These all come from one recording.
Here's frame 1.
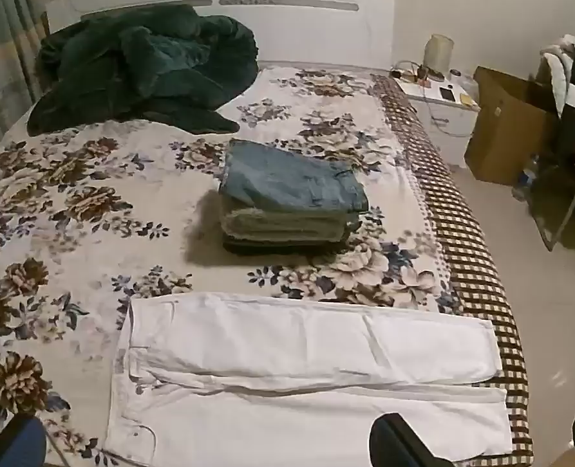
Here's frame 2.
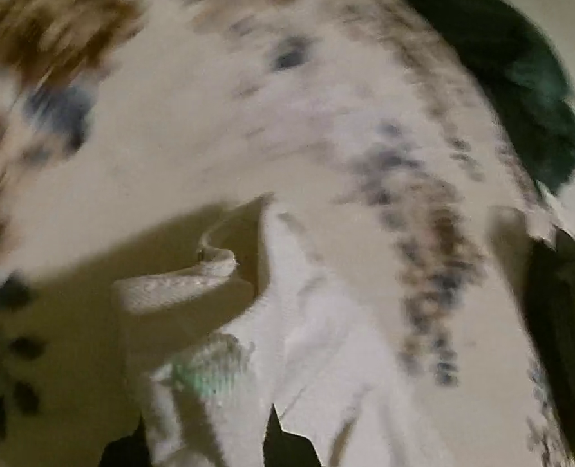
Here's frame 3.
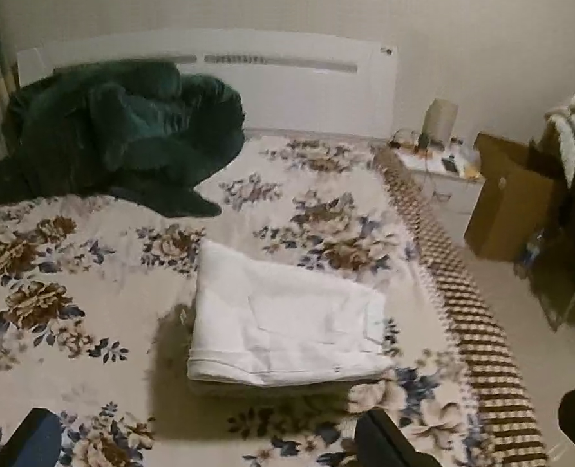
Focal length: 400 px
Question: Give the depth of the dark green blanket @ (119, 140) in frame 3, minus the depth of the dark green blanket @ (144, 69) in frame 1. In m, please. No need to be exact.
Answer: -0.2

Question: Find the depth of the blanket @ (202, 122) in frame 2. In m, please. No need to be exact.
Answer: 0.3

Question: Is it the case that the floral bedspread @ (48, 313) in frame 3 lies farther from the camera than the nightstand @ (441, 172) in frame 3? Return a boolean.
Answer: False

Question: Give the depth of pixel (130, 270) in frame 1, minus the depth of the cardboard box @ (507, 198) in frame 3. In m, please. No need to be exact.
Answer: -0.9

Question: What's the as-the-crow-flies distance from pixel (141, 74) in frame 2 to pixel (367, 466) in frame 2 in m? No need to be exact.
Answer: 0.3

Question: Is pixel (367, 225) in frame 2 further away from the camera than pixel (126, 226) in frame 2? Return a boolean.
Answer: True

